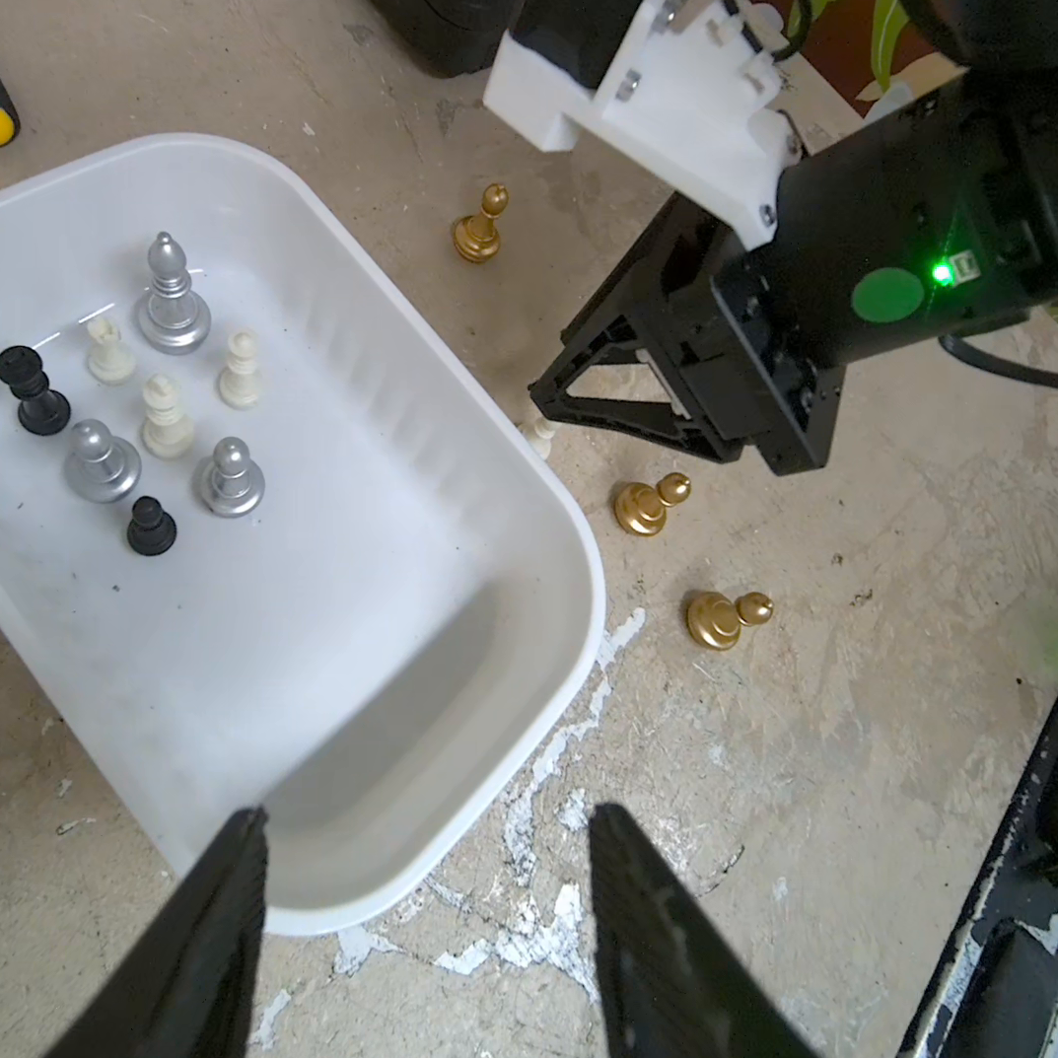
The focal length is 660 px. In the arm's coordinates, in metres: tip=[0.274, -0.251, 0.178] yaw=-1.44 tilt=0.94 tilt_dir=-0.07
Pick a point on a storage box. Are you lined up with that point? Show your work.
Storage box: at (337, 647)
Spot straight below the gripper: (317, 824)
Gap right in the picture ~ 0.004 m
Gap up in the picture ~ 0.059 m
Picture right, in the arm's axes = (cos(yaw), sin(yaw)) = (cos(-1.44), sin(-1.44)) = (0.130, -0.991)
Picture up, in the arm's axes = (-sin(yaw), cos(yaw)) = (0.991, 0.130)
Move = gap right * picture right + gap up * picture up = 0.004 * (0.130, -0.991) + 0.059 * (0.991, 0.130) = (0.059, 0.004) m
New position = tip + move = (0.274, -0.251) + (0.059, 0.004) = (0.333, -0.247) m
Length of the move = sqrt(0.059**2 + 0.004**2) = 0.059 m
Lined up (within 0.02 m)? 0.059 >= 0.02, so no
